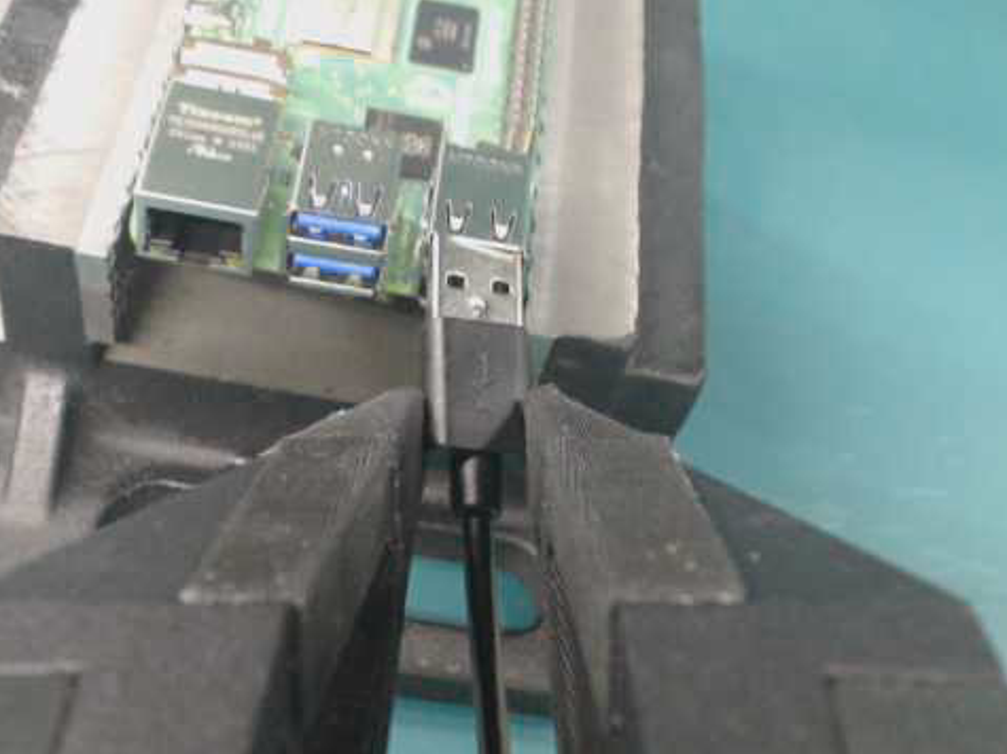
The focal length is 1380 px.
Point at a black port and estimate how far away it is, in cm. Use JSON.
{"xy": [204, 242], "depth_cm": 20.0}
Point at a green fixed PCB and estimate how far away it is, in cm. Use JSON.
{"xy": [312, 73], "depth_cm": 22.7}
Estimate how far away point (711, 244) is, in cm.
30.9
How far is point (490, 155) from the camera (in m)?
0.202
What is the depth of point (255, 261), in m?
0.204
